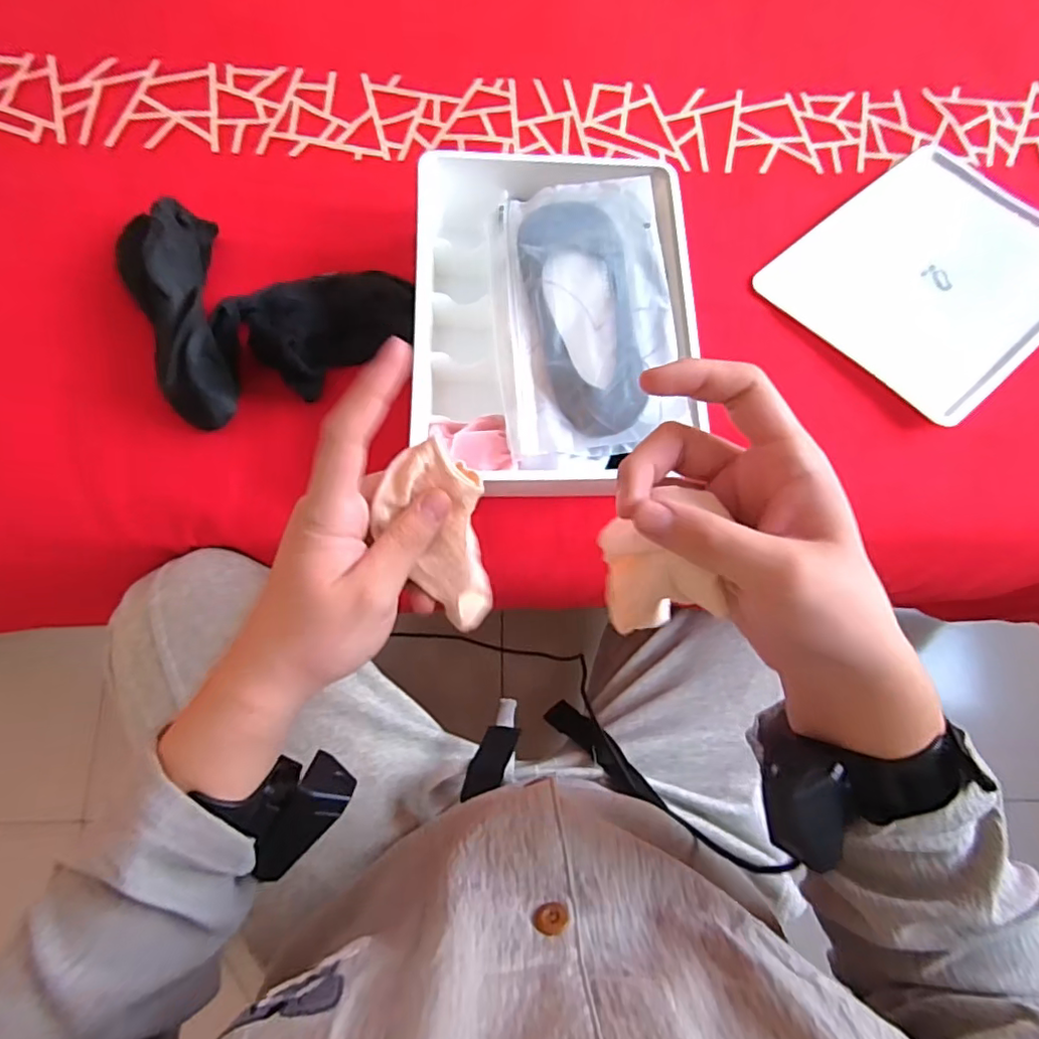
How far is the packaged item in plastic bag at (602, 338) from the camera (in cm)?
44.7
